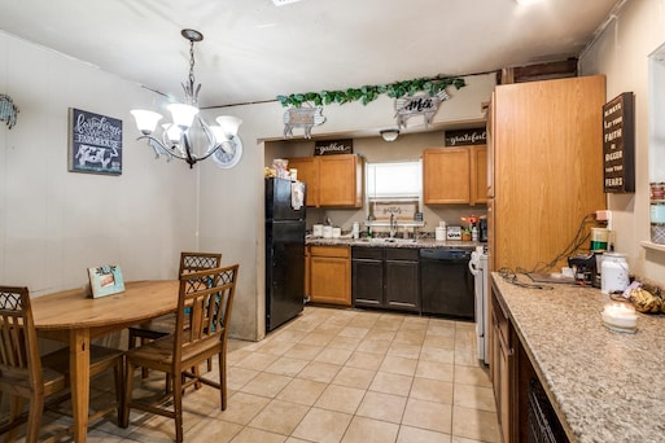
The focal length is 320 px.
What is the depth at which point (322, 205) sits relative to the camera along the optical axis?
15.4 ft

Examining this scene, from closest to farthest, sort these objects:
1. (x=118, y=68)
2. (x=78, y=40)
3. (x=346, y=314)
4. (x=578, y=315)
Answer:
(x=578, y=315)
(x=78, y=40)
(x=118, y=68)
(x=346, y=314)

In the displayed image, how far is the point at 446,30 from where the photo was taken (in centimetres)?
194

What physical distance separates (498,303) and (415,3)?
1.85 metres

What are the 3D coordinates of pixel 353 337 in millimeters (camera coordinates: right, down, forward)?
(243, 1215, 3415)

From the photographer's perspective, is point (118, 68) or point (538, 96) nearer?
point (538, 96)

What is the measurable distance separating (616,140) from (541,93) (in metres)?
0.54

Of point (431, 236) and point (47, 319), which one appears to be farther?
point (431, 236)

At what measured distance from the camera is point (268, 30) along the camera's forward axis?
2.04m

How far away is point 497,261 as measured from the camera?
2.10 m

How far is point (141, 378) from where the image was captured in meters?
2.76

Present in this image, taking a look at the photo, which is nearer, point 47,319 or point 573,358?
point 573,358

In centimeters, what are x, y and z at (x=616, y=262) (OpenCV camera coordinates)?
(148, 21, 154)

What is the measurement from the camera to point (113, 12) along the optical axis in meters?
1.92

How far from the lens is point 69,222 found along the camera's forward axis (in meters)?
2.67

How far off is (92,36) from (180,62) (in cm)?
55

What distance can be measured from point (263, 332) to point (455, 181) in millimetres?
2948

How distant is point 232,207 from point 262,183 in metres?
0.43

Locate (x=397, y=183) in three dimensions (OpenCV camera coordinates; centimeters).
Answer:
(100, -59, 465)

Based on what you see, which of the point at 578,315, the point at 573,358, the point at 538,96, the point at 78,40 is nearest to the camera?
the point at 573,358

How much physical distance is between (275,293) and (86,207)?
1.89 meters

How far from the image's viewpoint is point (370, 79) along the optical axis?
2.80 m

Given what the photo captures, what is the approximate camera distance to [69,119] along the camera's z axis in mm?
2619
